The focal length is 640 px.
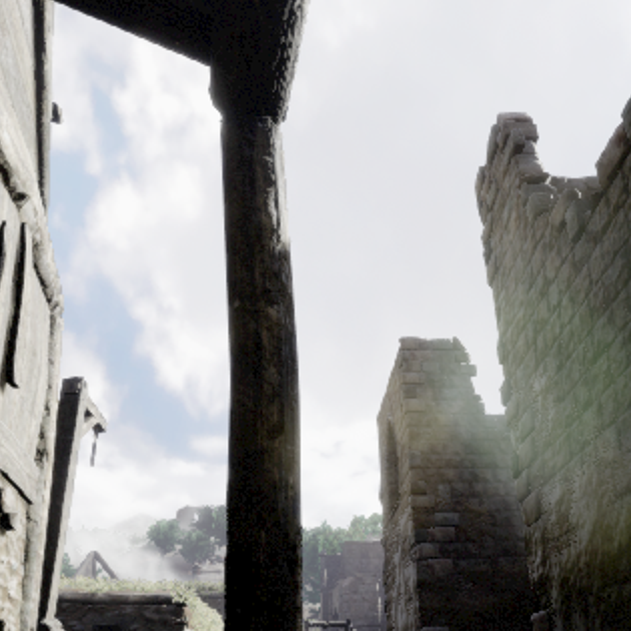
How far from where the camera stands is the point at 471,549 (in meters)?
15.8

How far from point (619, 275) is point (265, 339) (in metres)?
4.40

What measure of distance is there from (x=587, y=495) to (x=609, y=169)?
12.3 feet

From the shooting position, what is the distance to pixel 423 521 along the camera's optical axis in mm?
16126

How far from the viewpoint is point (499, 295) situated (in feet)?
36.4

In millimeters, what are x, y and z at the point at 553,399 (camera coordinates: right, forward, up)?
(3258, 8249, -1136)

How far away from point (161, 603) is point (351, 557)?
39.4m

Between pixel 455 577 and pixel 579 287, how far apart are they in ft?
34.3

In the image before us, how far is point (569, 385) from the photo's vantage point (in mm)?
7760

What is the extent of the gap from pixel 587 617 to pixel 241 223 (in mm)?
5969

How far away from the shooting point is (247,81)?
471 cm

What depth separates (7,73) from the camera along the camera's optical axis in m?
7.15

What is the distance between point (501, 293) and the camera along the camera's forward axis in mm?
10989

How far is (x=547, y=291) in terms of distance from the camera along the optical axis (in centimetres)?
874

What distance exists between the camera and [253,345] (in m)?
4.08

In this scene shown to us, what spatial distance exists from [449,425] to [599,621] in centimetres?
1123

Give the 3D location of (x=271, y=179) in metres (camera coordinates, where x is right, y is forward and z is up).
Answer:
(-0.25, 4.71, 0.89)

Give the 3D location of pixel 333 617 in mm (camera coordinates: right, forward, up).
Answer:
(1425, 48991, -24204)
